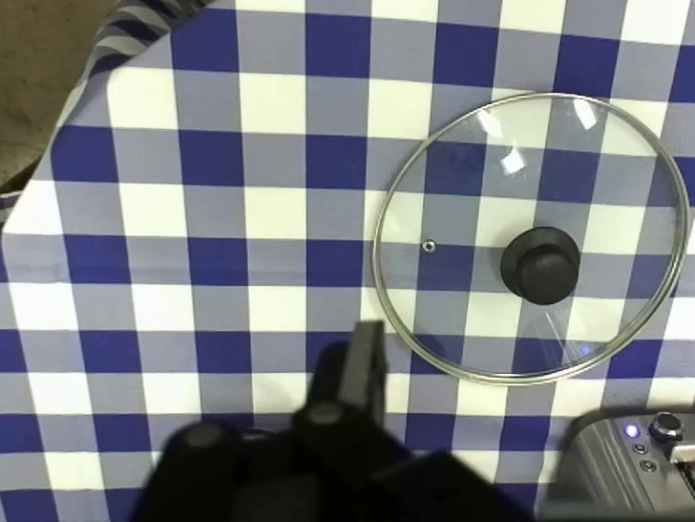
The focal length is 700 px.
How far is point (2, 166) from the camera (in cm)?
134.7
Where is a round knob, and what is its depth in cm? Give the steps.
Location: (540, 259)
Edge pixels: (500, 266), (579, 266)
Span in pixels = 579 - 500 = 79 px
Real span ≈ 5.9 cm
Distance = focal length · real span / span in pixels = 700 · 5.9 / 79 = 52.3 cm
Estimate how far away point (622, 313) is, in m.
0.590
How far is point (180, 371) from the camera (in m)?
0.581
